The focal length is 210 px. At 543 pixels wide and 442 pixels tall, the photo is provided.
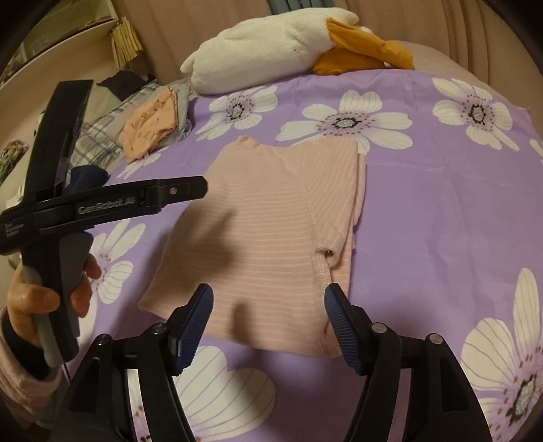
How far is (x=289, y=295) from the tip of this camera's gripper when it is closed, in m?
0.026

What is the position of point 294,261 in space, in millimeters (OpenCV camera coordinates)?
(18, 21, 158)

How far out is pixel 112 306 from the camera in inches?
8.30

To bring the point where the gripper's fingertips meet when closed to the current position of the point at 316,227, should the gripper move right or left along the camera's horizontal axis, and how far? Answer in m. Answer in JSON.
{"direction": "right", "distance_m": 0.035}

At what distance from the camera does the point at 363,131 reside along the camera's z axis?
28.7 centimetres

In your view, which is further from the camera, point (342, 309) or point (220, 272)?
point (220, 272)

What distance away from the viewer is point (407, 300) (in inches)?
5.18

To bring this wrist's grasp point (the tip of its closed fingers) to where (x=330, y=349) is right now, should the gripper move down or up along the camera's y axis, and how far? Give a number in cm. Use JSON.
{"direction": "down", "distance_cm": 3.9}

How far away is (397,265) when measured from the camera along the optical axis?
0.494 ft

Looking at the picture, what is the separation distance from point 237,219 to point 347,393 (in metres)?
0.173

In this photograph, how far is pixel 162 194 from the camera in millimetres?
116

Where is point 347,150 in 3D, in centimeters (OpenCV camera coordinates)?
(8.3, -9.0, 20.4)

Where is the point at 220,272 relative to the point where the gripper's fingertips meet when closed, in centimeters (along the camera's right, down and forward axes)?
(-4.4, -0.3, 4.3)

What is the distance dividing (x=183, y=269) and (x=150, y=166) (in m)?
0.447

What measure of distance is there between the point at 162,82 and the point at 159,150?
1242mm

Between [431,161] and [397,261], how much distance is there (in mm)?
171

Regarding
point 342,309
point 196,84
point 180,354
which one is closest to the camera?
point 180,354

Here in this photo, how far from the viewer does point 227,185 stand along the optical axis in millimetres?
228

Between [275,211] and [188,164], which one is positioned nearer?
[275,211]

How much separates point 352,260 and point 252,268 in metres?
0.084

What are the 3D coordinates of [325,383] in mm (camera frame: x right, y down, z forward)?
(38, 103, 115)

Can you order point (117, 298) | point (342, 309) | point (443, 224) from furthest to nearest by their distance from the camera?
point (117, 298) → point (443, 224) → point (342, 309)

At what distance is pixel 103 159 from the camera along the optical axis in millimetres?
725

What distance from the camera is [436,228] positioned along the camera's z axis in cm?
15.5

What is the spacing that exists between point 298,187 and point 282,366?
0.526 feet

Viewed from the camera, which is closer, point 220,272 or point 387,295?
point 387,295

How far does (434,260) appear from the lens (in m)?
0.140
